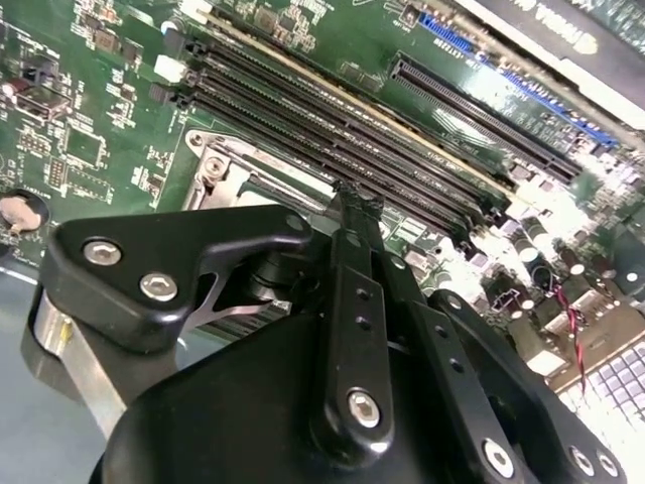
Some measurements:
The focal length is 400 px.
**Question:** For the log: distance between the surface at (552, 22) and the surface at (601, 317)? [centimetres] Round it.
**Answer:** 17 cm or so.

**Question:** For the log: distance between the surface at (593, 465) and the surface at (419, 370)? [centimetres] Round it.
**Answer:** 4 cm or so.

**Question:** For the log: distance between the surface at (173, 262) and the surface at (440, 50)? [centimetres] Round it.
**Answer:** 13 cm or so.

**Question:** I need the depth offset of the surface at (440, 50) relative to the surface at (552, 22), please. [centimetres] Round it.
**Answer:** About 7 cm further away.

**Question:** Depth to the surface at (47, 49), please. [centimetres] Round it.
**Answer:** 16 cm, roughly.

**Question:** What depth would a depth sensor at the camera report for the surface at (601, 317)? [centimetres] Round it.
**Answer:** Depth: 19 cm.

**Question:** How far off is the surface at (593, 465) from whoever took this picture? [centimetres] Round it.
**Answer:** Somewhere near 8 cm.

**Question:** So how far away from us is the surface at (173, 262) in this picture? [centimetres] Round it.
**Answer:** Depth: 8 cm.

